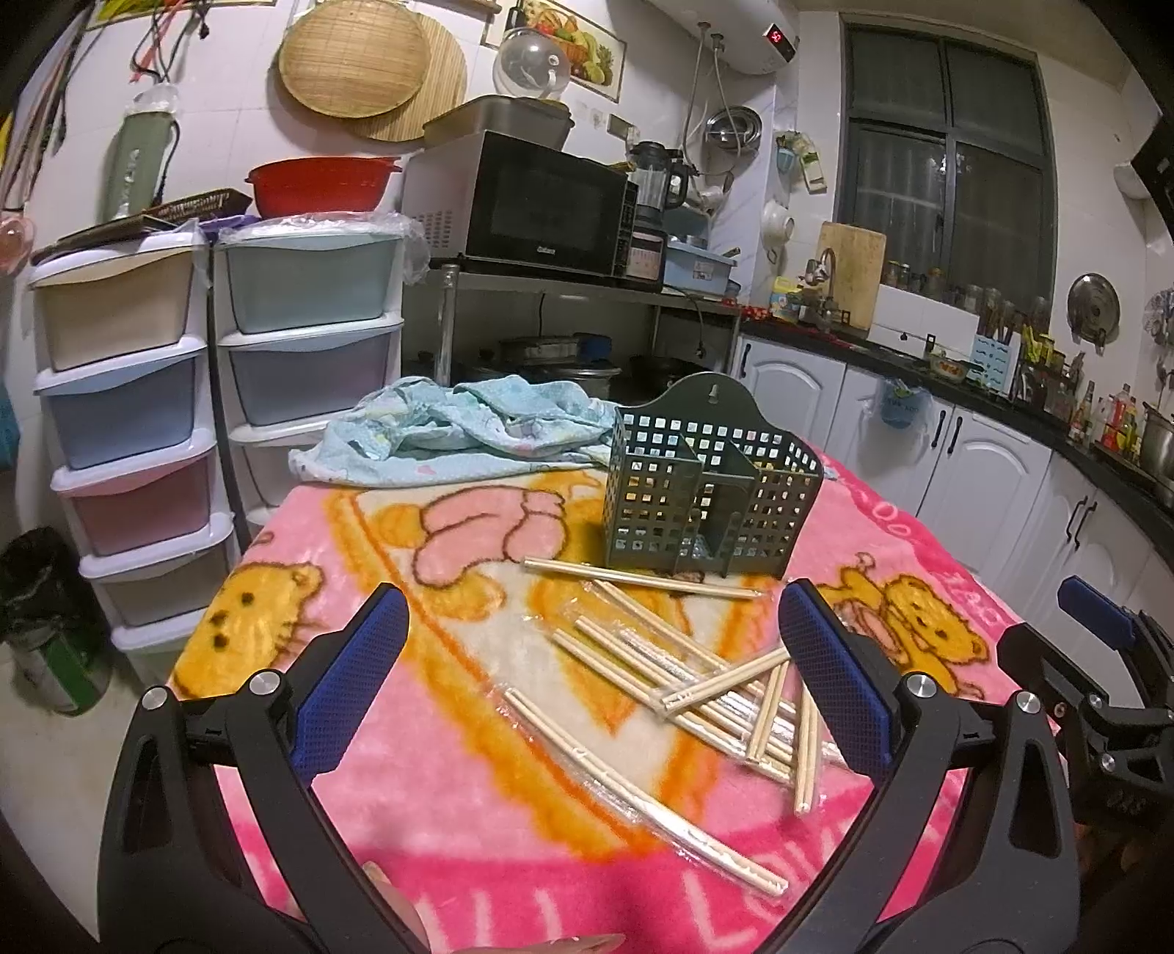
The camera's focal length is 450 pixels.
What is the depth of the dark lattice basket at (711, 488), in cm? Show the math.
Physical span ~ 17.5 cm
Edge pixels: (706, 571), (724, 375)
Apparent span = sqrt((724 - 706)**2 + (571 - 375)**2) = 197 px
Distance = focal length * physical span / apparent span = 450 * 17.5 / 197 = 40.0 cm
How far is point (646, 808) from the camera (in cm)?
17.9
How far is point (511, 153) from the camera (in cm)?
69.1
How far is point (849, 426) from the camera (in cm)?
135.7
